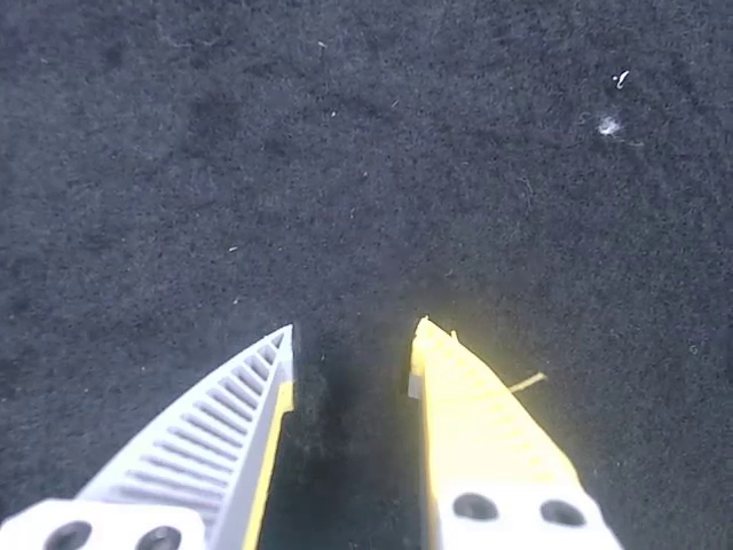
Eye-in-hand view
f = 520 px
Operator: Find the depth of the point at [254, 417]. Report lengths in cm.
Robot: 9.8
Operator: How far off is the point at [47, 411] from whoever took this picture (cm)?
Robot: 13.4
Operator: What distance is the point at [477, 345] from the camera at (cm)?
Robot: 16.9
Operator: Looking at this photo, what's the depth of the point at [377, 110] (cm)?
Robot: 16.0
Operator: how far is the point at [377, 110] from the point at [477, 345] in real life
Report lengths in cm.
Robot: 8.1
